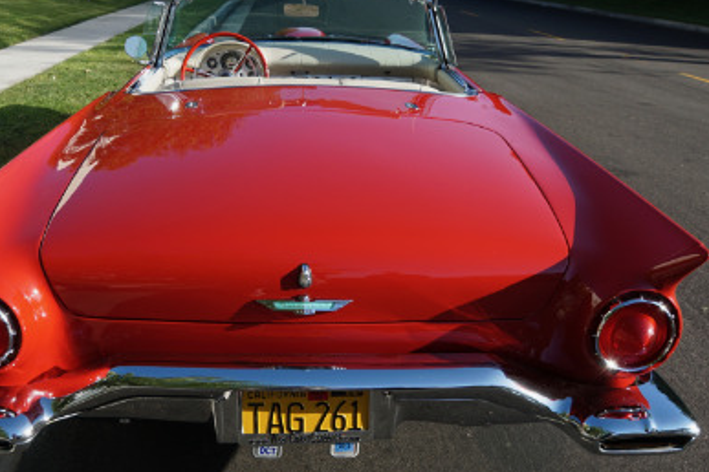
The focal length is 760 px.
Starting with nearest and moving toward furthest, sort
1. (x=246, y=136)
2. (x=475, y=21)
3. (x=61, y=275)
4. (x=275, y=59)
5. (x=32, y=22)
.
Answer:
1. (x=61, y=275)
2. (x=246, y=136)
3. (x=275, y=59)
4. (x=32, y=22)
5. (x=475, y=21)

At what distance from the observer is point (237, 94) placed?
294cm

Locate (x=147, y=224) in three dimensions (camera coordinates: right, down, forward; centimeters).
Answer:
(-53, -3, 192)

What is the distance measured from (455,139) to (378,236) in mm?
761

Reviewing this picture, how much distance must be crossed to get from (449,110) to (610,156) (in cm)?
414

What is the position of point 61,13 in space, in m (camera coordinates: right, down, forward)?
(-6.75, -5.13, 16.87)

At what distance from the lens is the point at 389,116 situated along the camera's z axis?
8.97 ft

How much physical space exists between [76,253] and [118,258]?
0.11 m

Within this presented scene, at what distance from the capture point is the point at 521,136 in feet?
8.96

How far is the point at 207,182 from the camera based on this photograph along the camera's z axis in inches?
83.2

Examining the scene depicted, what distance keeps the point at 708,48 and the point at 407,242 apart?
16933mm

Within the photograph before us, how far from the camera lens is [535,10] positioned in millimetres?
28429

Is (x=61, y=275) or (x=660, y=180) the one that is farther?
(x=660, y=180)

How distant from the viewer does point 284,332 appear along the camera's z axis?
1.90m

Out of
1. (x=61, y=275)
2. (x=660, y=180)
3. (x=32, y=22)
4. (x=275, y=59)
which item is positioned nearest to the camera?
(x=61, y=275)

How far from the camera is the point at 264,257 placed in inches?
73.0

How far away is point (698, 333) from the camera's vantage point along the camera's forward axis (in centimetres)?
355

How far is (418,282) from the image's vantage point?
1.89m

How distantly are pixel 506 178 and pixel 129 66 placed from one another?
8.86 meters

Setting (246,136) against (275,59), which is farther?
(275,59)

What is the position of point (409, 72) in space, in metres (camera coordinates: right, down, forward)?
(0.27, -0.82, 3.82)

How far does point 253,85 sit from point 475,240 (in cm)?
148

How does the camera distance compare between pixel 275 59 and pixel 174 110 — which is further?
pixel 275 59
